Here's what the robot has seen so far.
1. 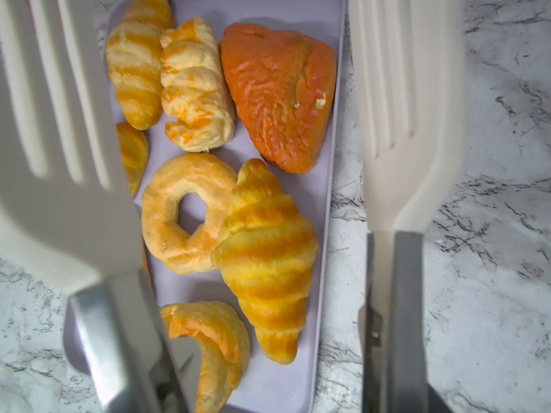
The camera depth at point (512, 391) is 20.2 cm.
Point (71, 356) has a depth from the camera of 31.1 cm.
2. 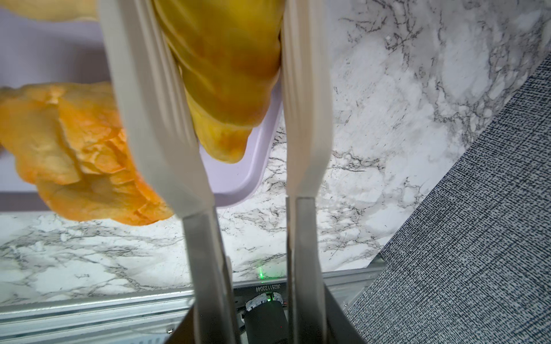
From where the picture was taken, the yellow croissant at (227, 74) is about 8.1 cm away.
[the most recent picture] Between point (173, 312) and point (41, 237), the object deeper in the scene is point (173, 312).
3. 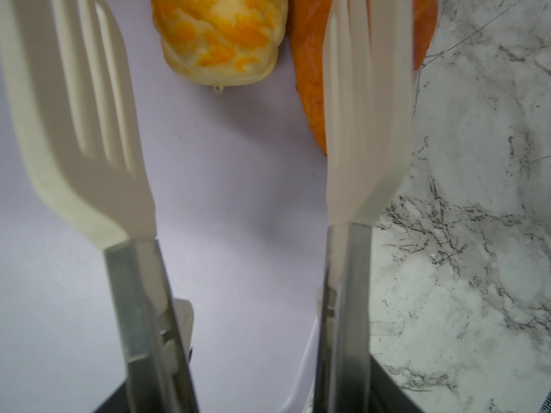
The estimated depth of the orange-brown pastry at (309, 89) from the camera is 12.5 cm.
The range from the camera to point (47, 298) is 12.9 cm.
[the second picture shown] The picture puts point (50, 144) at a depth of 8.8 cm.
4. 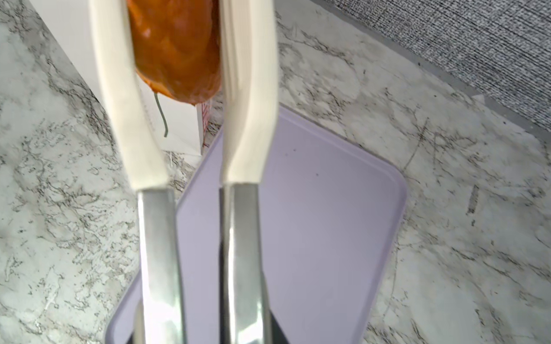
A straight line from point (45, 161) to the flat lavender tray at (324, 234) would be 40.3 cm long.
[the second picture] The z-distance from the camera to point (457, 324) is 33.4 cm.
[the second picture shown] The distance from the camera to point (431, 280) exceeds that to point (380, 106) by 17.3 cm.
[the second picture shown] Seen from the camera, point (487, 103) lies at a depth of 25.7 cm.
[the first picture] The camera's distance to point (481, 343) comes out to 20.8 cm.
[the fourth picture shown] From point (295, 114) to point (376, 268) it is 21.8 cm.
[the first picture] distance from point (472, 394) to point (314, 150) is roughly 20.7 cm
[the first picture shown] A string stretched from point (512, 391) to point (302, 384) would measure 15.1 cm.
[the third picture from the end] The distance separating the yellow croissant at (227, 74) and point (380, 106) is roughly 18.0 cm.
